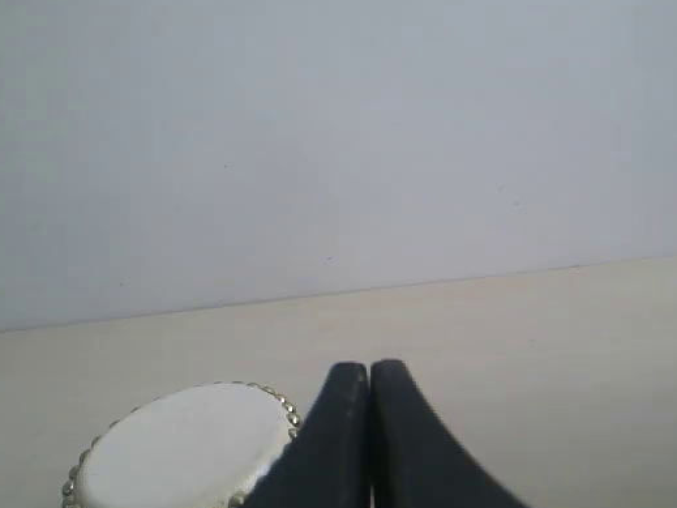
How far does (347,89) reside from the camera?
0.60 meters

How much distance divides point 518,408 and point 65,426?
1.217 ft

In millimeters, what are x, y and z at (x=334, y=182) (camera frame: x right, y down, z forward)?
(-4, -72, 645)

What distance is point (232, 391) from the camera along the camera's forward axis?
36.1 cm

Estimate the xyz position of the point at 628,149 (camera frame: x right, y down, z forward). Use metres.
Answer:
(0.286, -0.103, 0.627)

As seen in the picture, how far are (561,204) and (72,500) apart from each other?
0.52 metres

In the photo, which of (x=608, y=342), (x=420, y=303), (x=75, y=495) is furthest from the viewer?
(x=420, y=303)

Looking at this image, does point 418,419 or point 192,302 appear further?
point 192,302

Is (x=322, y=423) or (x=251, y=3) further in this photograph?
(x=251, y=3)

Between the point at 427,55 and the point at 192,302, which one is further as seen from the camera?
the point at 192,302

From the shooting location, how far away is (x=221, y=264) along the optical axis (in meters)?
0.69

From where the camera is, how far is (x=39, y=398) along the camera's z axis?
1.971ft

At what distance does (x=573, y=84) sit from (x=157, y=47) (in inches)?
15.31

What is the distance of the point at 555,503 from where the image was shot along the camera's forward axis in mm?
395

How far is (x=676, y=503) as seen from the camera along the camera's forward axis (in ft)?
1.25

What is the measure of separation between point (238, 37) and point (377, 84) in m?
0.14

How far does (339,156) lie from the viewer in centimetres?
63.4

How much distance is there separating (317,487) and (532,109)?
589 mm

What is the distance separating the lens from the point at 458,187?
647 mm

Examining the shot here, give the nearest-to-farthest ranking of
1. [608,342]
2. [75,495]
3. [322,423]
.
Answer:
[322,423] → [75,495] → [608,342]

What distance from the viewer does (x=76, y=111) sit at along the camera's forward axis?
2.031 feet

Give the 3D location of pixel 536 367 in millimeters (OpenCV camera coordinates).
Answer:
(164, 93, 531)

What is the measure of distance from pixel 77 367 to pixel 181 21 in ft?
1.13
